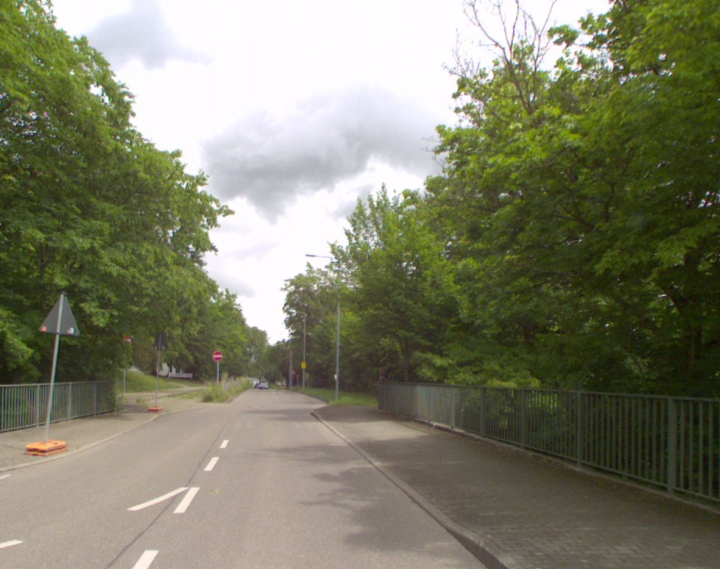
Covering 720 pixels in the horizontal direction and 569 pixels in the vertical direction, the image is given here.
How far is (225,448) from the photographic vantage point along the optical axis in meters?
11.8

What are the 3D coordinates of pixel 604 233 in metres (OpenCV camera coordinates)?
(2.73, -0.53, 7.34)

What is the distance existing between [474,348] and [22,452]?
538 inches

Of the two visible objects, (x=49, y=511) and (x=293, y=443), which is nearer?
(x=49, y=511)

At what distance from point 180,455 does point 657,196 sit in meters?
8.57

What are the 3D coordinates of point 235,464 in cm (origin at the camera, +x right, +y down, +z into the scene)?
(-214, 303, 963)

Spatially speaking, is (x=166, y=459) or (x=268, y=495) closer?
(x=268, y=495)

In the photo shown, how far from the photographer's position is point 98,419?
1660cm

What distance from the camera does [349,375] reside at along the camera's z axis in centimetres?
4459

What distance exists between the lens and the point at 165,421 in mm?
18194

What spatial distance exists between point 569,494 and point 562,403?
2772 mm

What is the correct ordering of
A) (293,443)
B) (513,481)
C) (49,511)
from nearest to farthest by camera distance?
(49,511)
(513,481)
(293,443)

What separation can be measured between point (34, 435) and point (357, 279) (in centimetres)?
1222

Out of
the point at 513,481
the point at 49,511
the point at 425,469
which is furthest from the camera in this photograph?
the point at 425,469

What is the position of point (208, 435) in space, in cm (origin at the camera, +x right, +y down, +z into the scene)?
(-395, 381, 1452)

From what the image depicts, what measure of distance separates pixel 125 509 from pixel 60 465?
3.49m

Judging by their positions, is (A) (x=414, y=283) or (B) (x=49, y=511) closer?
(B) (x=49, y=511)

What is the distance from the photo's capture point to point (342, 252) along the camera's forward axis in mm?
25058

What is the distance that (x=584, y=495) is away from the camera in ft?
22.9

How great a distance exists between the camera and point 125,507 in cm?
629

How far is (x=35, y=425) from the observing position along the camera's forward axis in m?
13.7

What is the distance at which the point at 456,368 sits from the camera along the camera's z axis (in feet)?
59.6

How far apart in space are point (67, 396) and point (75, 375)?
2402 millimetres
